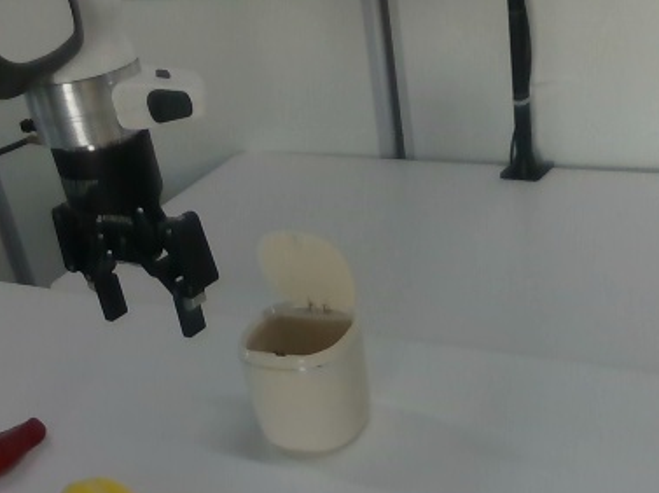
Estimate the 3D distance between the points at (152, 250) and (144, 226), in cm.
2.4
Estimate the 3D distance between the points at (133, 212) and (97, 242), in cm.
5.1
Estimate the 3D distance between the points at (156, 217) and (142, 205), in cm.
1.8
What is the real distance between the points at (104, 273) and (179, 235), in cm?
12.5
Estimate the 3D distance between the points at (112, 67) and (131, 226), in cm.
12.3
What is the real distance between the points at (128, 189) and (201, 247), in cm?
7.0
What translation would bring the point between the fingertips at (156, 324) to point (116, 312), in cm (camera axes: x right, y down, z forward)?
-3.9, -1.2, 1.9
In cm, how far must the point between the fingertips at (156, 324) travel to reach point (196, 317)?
5.8
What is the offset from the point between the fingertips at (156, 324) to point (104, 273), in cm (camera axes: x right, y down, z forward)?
-4.5, -4.3, 0.2
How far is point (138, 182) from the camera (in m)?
0.807
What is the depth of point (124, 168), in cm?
79.5
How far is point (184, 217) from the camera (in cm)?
81.3
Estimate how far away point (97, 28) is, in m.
0.745
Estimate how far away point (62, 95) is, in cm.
75.3
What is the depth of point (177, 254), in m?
0.815
